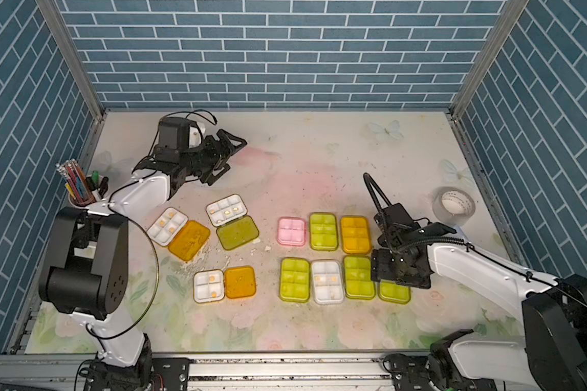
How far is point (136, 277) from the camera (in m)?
0.891
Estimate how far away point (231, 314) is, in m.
0.838
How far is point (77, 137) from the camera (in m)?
1.161
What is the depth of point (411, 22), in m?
1.029
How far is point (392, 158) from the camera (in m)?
1.136
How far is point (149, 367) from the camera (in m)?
0.685
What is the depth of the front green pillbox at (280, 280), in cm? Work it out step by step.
True size: about 9.1 cm
Edge pixels: (280, 260), (280, 300)
Apparent size = 300 - 260 = 40 px
Focal length: about 380 px
Depth = focal length * true size / apparent size = 380 * 9.1 / 40 = 86.5 cm
